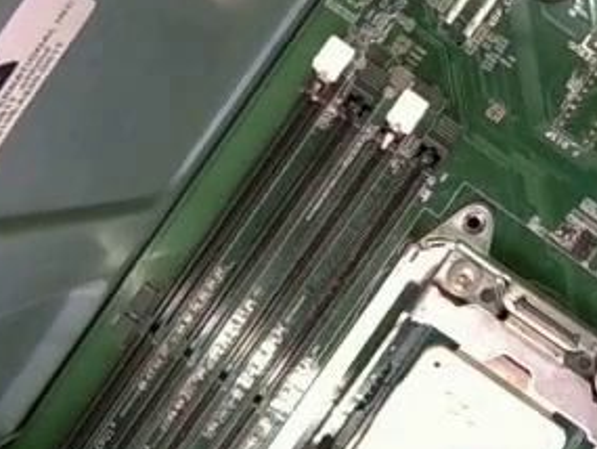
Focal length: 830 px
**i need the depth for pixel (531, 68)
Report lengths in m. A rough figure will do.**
Approximately 0.20 m

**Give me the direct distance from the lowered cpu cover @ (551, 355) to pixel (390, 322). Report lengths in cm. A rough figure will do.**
Approximately 4 cm

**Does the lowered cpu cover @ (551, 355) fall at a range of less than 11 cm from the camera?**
No

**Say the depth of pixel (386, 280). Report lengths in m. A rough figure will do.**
Approximately 0.21 m

